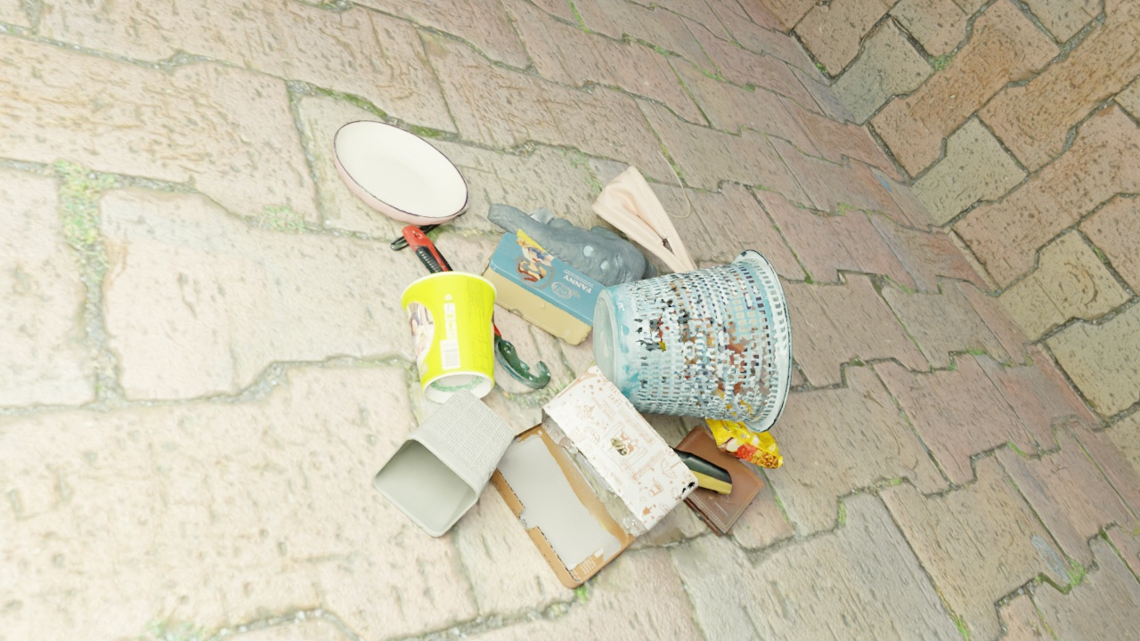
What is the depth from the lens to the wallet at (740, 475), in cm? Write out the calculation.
Opposite edges: (676, 446), (746, 509)
True size parallel to the image plane ≈ 12.6 cm
Size in the image = √((746 − 676)² + (509 − 446)²) = 94 px
Focal length ≈ 820 px
Distance = focal length × true size / size in the image = 820 × 12.6 / 94 = 109.9 cm
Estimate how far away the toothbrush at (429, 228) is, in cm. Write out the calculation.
Opposite edges: (390, 248), (466, 208)
True size parallel to the image plane ≈ 11.5 cm
Size in the image = √((466 − 390)² + (248 − 208)²) = 86 px
Distance = focal length × true size / size in the image = 820 × 11.5 / 86 = 109.7 cm
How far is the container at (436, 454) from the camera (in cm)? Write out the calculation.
Opposite edges: (492, 410), (404, 513)
True size parallel to the image plane ≈ 13.8 cm
Size in the image = √((492 − 404)² + (513 − 410)²) = 135 px
Distance = focal length × true size / size in the image = 820 × 13.8 / 135 = 83.8 cm
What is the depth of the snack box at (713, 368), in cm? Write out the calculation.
Opposite edges: (722, 331), (723, 399)
True size parallel to the image plane ≈ 9.9 cm
Size in the image = √((723 − 722)² + (399 − 331)²) = 68 px
Distance = focal length × true size / size in the image = 820 × 9.9 / 68 = 119.4 cm
